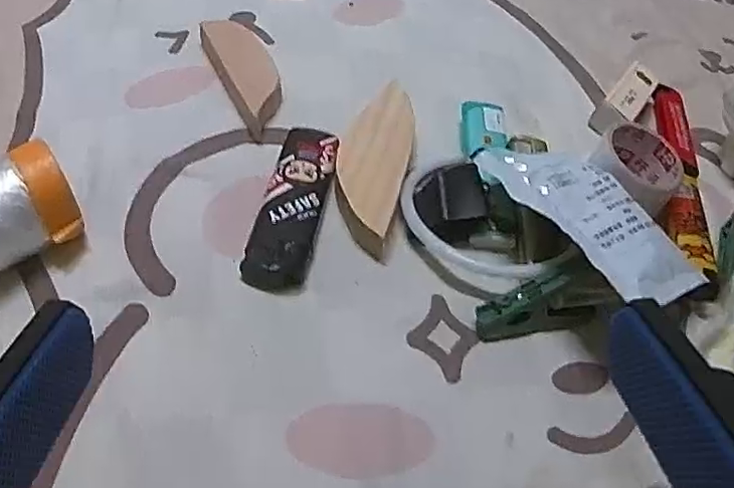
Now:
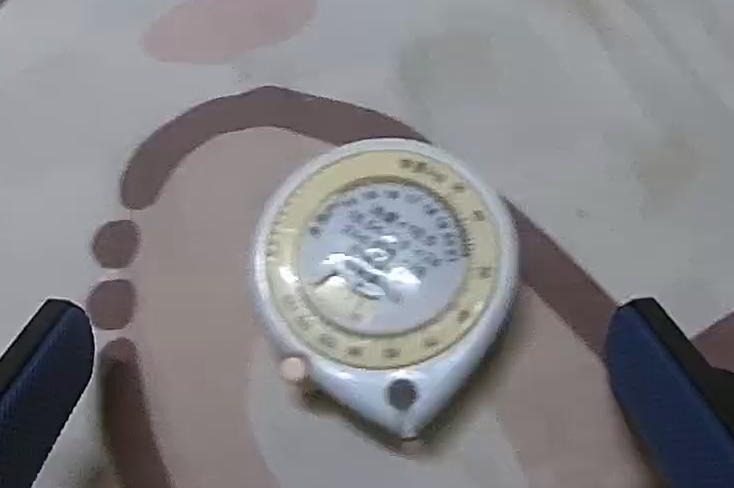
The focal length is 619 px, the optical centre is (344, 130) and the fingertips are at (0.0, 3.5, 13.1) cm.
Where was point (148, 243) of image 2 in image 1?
out of view
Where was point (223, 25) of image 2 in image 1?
[356, 441]
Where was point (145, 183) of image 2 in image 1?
out of view
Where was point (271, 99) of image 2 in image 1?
out of view
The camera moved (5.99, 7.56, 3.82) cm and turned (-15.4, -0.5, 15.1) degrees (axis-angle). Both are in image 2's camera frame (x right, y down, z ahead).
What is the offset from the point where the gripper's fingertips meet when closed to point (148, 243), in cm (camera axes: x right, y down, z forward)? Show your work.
Match in image 1: out of view, so can't triangulate
Depth ≈ 13.5 cm
Right of the camera ≈ -4.5 cm
Down from the camera ≈ 2.6 cm
From the fingertips = (right, down, depth) − fingertips = (-4.5, 2.6, 13.5) − (0.0, 3.5, 13.1) = (-4.5, -0.9, 0.4) cm
Between the fingers? maybe
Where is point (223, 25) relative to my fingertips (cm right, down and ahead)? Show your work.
Match in image 1: (356, 441)
Lens distortion: too large to triangulate
Depth ≈ 16.9 cm
Right of the camera = (x − centre x) × depth / focal length = (223 − 344) × 16.9 / 619 = -3.3 cm
Down from the camera = (y − centre y) × depth / focal length = (25 − 130) × 16.9 / 619 = -2.9 cm
From the fingertips = (right, down, depth) − fingertips = (-3.3, -2.9, 16.9) − (0.0, 3.5, 13.1) = (-3.3, -6.4, 3.8) cm
Between the fingers? no
